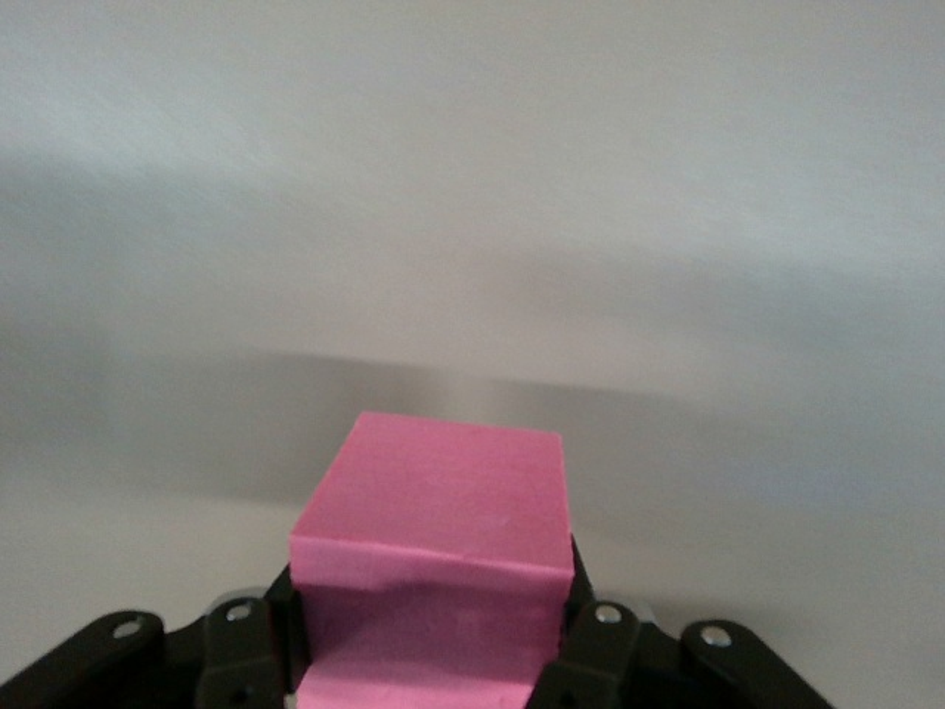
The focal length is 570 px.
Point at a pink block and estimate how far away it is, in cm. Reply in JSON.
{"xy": [431, 562], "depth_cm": 11.8}
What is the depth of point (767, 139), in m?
0.235
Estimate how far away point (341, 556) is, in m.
0.119
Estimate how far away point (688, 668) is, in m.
0.104
